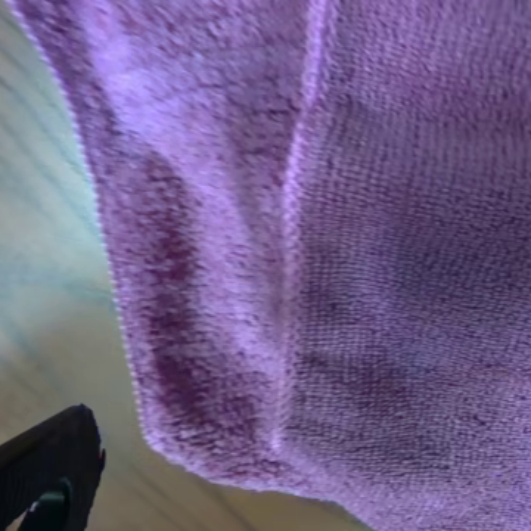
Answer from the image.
From the end effector's own viewpoint, up or down to point at the purple cloth @ (432, 241)?
=> Up.
How far should you strafe to line up with the purple cloth @ (432, 241) in centimetres?
=> Right: 2.5 cm.
The purple cloth @ (432, 241) — how far ahead of the fingertips along the approach axis in centimetres?
=> 2.5 cm.
